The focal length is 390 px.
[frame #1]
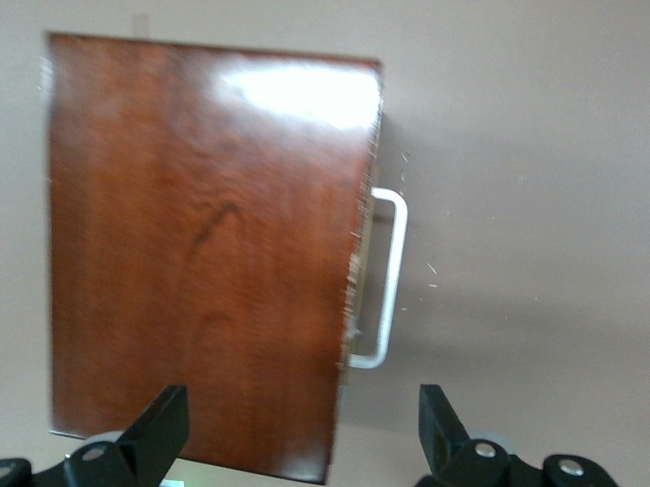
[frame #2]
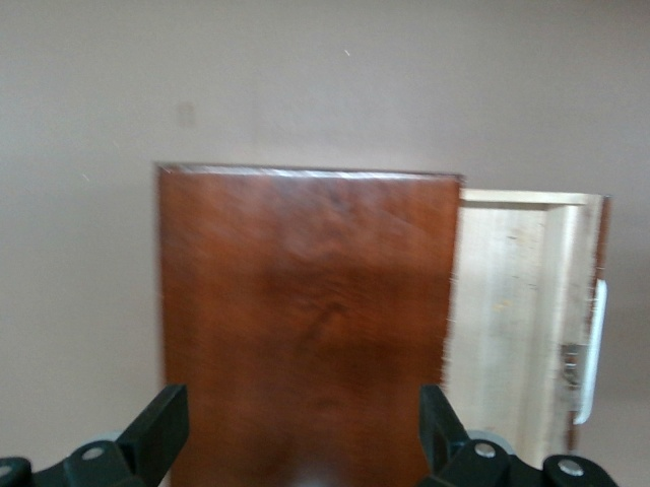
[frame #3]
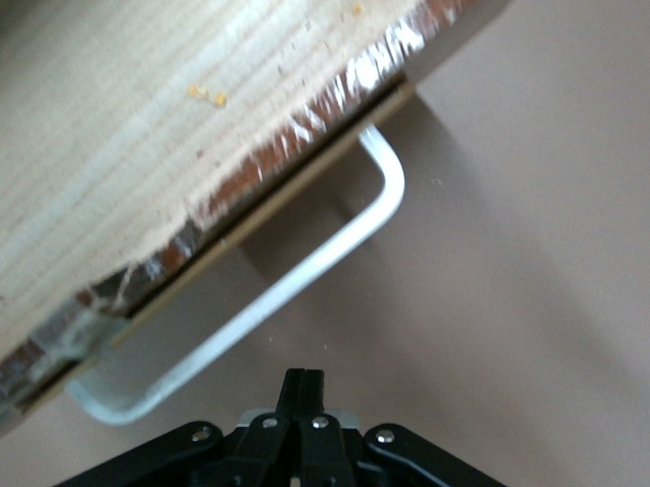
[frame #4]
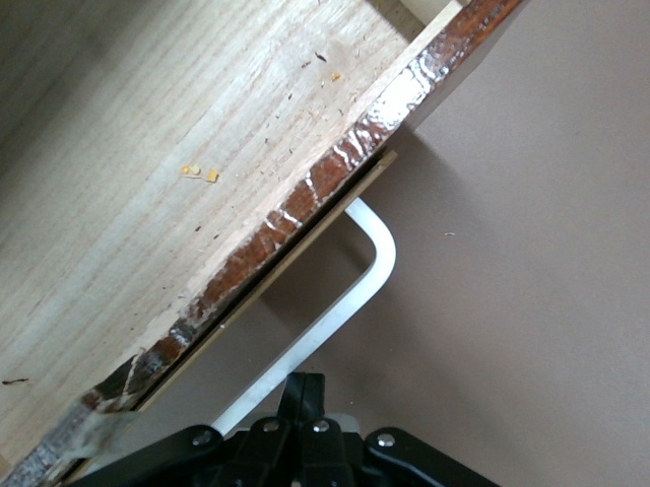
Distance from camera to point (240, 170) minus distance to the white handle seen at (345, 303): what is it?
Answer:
37 mm.
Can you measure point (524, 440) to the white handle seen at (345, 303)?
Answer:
238 mm.
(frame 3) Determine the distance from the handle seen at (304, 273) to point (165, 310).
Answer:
210 mm.
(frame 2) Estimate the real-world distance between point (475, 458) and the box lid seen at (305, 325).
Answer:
249 mm.
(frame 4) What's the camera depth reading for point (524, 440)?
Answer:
291 mm.
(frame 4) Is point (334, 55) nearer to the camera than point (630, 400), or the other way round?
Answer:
Point (334, 55).
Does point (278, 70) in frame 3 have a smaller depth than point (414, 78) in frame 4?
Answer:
Nope.
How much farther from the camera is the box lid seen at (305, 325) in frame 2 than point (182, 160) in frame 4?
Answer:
158 mm.
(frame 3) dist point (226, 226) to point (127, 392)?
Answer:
268 mm.
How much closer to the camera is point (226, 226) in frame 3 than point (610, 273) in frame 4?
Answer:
135 mm.
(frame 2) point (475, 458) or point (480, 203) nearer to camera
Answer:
Point (475, 458).
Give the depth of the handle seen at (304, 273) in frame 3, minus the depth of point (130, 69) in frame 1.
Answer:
-141 mm.
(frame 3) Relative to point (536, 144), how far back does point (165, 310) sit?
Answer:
42 mm.
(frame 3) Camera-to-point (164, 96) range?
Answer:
180 mm.
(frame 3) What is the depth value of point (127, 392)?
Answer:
330 mm.
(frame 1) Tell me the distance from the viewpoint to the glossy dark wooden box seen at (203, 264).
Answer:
313 mm.
